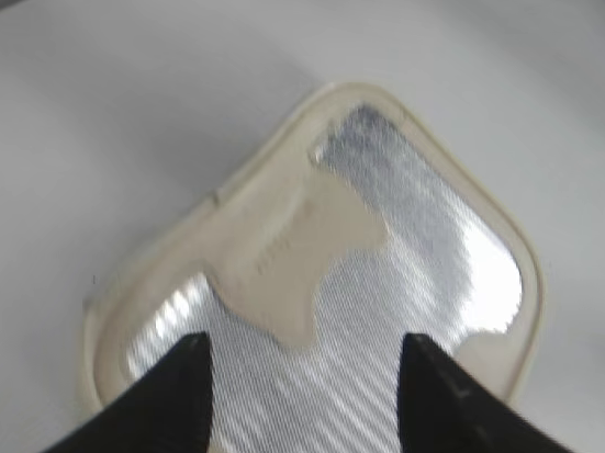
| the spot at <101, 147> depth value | 36 centimetres |
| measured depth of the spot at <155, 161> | 36 centimetres |
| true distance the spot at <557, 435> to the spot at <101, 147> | 35 centimetres |
